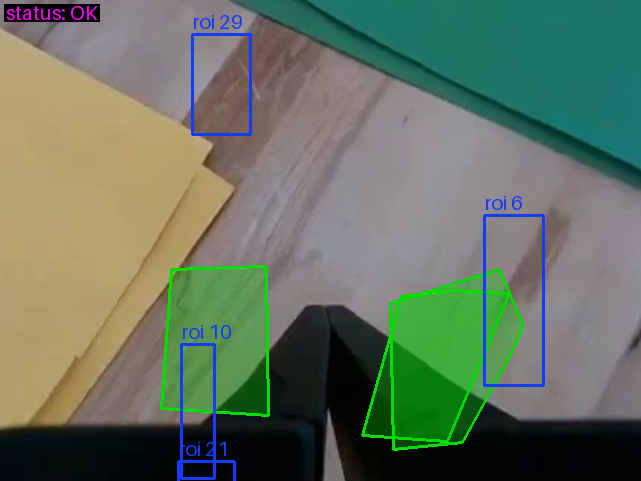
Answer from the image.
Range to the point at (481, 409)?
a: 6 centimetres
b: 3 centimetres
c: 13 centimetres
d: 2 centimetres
a
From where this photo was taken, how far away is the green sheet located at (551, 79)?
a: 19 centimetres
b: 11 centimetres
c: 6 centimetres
a
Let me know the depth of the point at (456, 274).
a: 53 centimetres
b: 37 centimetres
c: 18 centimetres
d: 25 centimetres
c
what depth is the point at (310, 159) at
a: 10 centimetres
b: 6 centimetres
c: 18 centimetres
c
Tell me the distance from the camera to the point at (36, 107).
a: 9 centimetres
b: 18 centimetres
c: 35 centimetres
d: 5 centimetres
b
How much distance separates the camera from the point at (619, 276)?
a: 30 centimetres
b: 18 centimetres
b
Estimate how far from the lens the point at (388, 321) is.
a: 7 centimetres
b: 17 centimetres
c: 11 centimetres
b
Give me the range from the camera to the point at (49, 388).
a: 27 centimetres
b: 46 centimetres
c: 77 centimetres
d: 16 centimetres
d
